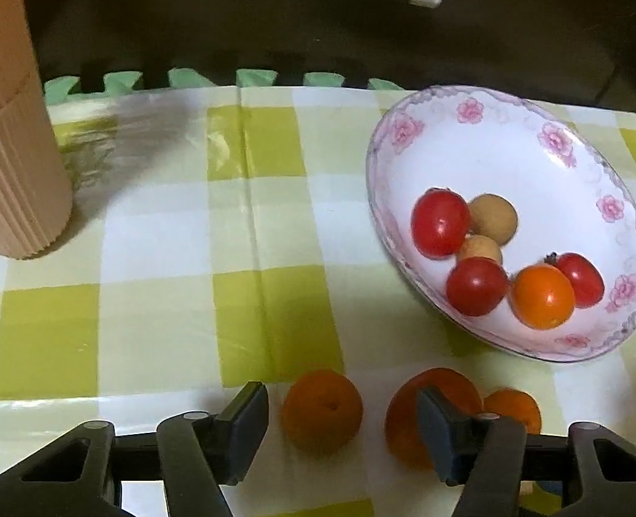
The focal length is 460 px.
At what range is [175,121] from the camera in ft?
0.853

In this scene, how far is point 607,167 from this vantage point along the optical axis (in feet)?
0.842

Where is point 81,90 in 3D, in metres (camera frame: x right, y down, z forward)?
(-0.164, -0.118, 0.274)

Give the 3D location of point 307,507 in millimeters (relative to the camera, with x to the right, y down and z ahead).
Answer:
(-6, 101, 168)

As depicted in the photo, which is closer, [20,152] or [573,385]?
[20,152]

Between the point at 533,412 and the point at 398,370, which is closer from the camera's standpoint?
the point at 533,412

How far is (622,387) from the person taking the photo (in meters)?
0.216

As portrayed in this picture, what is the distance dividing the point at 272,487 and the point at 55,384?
0.346 feet

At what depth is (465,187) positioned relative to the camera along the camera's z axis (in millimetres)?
260

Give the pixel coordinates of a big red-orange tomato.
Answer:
(408, 422)

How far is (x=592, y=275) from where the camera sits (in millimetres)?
215

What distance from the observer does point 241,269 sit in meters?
0.220

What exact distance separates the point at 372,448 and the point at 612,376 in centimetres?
15.1

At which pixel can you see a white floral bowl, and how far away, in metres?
(541, 192), 0.269 metres

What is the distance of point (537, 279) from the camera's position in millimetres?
202

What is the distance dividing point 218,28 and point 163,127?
0.074 m

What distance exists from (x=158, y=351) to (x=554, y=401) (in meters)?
0.197

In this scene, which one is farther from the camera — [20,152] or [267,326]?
[267,326]

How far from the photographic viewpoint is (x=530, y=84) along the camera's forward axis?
318 millimetres
